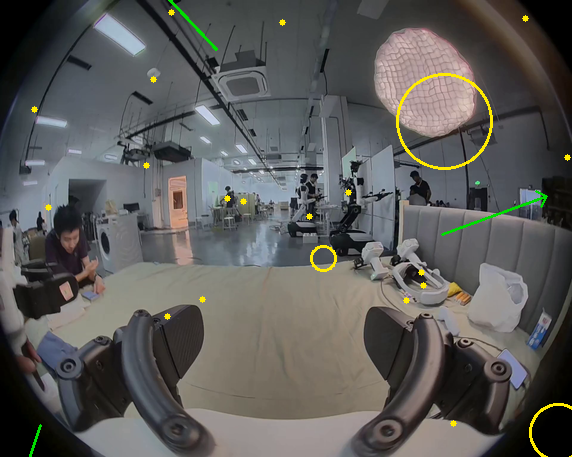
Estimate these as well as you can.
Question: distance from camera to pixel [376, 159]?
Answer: ~2.80 m

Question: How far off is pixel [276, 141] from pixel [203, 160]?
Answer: ~3.39 m

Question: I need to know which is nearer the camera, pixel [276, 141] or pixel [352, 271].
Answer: pixel [352, 271]

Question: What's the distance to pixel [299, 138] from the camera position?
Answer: ~6.96 m

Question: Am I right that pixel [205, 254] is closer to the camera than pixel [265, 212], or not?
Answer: yep

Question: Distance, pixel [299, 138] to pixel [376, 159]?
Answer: ~5.10 m

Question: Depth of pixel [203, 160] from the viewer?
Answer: ~6.25 m

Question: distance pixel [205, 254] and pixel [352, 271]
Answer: ~2.86 m

